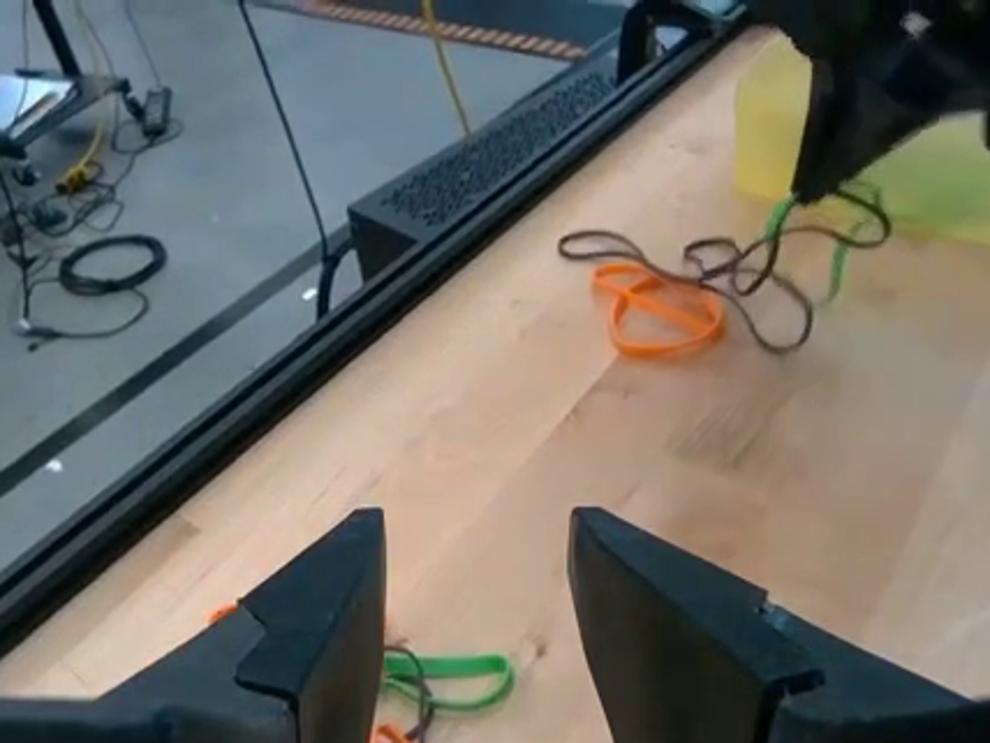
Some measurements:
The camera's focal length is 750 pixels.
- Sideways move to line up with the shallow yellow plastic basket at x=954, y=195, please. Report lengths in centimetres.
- 27.6 cm right
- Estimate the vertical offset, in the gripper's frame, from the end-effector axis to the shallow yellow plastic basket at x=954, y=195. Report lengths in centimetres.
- 3.5 cm up
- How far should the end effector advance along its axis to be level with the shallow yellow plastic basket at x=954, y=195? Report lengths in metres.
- 0.313 m
